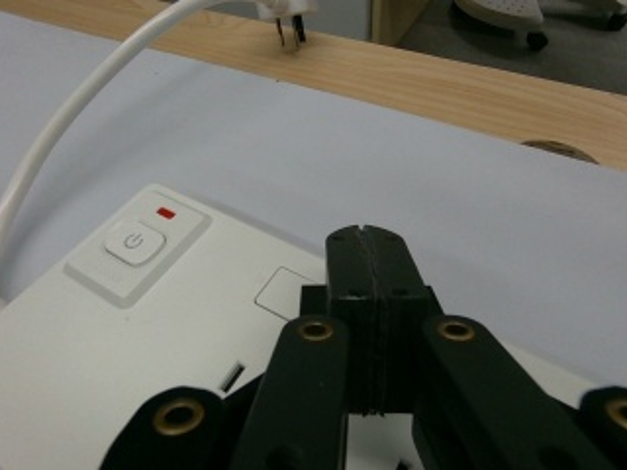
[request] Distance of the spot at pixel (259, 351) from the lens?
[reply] 10.7cm
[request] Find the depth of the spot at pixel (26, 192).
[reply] 17.0cm
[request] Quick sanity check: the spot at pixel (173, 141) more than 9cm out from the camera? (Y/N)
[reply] Y
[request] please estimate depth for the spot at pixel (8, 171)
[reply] 19.7cm
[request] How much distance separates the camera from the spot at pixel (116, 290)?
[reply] 12.1cm
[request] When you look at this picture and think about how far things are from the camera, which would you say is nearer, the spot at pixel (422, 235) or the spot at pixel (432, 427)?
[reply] The spot at pixel (432, 427)
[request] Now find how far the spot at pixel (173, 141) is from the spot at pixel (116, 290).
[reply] 10.3cm
